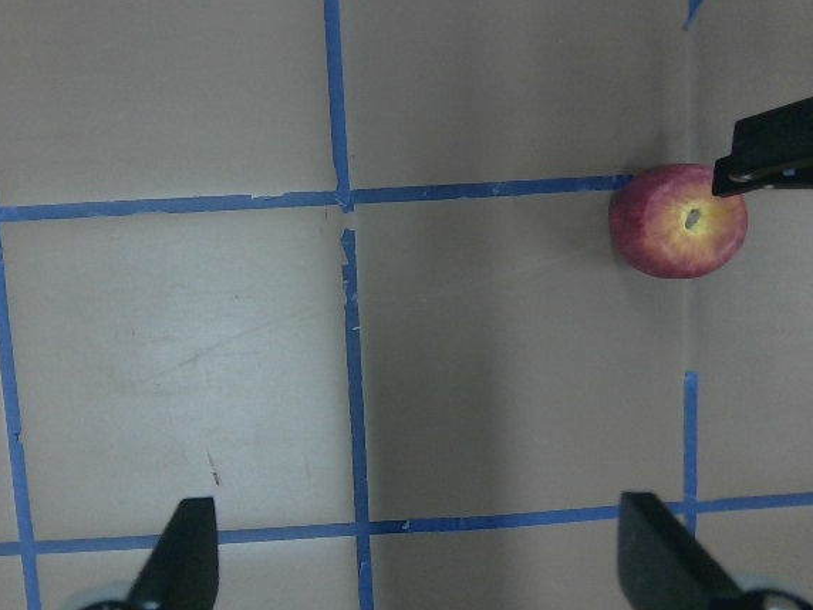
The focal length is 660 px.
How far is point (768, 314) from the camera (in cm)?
46.8
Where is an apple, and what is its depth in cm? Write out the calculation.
Pixel: (678, 231)
Endpoints: (677, 164), (677, 277)
Size in pixels = 277 - 164 = 113 px
True size ~ 6.9 cm
Distance = focal length * true size / size in pixels = 660 * 6.9 / 113 = 40.3 cm
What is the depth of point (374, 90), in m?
0.44
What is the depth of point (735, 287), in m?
0.47
